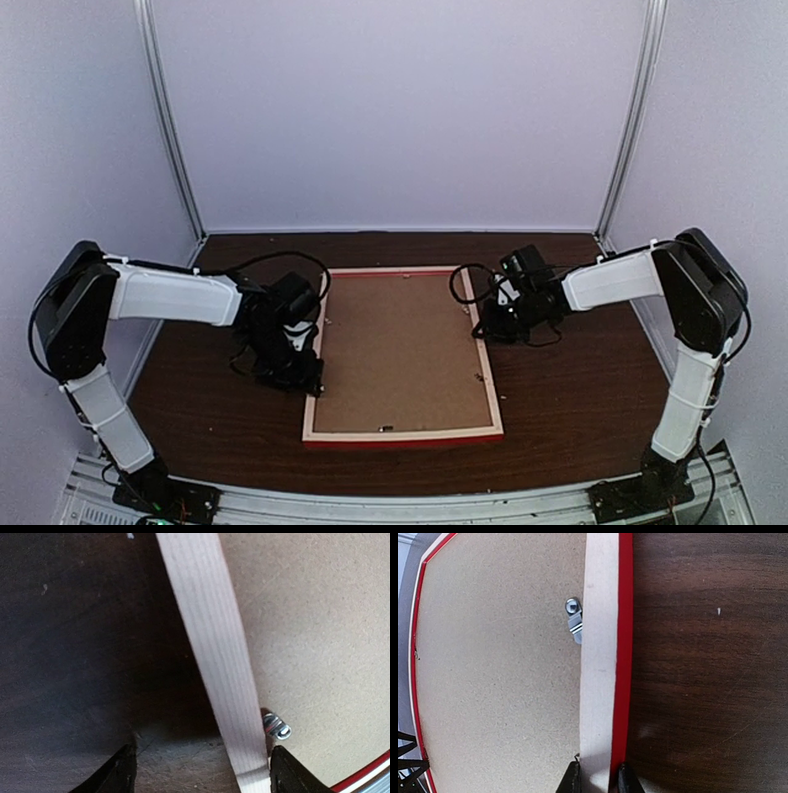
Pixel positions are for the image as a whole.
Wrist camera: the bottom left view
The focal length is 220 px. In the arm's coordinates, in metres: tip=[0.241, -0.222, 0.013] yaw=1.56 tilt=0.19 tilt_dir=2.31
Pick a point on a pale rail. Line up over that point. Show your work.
Pale rail: at (202, 599)
Spot straight below the gripper: (201, 749)
Error right in the image ≈ -0.002 m
Error up in the image ≈ 0.071 m
Image right, in the arm's axes = (cos(yaw), sin(yaw)) = (cos(1.56), sin(1.56)) = (0.011, 1.000)
Image up, in the arm's axes = (-sin(yaw), cos(yaw)) = (-1.000, 0.011)
Move = error right * image right + error up * image up = -0.002 * (0.011, 1.000) + 0.071 * (-1.000, 0.011) = (-0.071, -0.001) m
Target = tip + move = (0.241, -0.222) + (-0.071, -0.001) = (0.170, -0.223) m
Distance to move = sqrt((-0.071)^2 + (-0.001)^2) = 0.071 m
Already lined up (within 0.02 m)? 0.071 >= 0.02, so no
